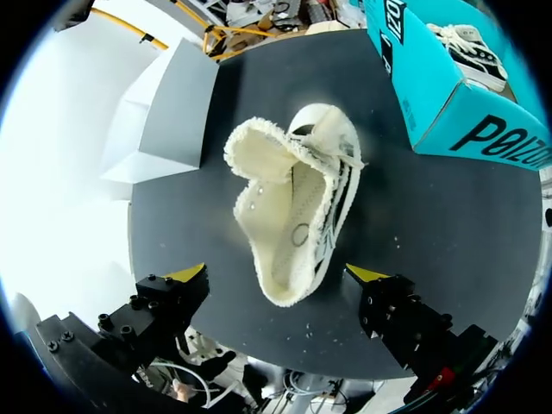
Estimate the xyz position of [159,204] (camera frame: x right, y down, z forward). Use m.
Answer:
(-0.302, 0.002, 0.400)

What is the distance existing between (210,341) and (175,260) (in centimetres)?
151.4

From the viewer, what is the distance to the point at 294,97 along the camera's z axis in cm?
26.6

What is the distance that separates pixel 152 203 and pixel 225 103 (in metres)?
0.329

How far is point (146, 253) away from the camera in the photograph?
0.433 metres

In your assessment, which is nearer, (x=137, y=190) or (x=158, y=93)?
(x=158, y=93)

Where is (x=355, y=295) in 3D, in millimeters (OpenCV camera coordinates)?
(44, 51, 87)

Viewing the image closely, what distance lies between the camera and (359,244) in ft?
0.705

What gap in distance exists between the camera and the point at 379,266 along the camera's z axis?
7.87 inches

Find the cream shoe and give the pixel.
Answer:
(297,216)

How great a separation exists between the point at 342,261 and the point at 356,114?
20.8 centimetres

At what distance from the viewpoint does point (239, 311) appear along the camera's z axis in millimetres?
282

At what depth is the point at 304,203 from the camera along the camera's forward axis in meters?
0.184

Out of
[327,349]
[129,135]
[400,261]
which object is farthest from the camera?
[129,135]

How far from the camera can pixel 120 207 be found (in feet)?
2.899

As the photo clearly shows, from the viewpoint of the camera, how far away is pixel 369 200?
0.699 feet

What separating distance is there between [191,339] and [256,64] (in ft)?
7.079

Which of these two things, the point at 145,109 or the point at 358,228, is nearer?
the point at 358,228
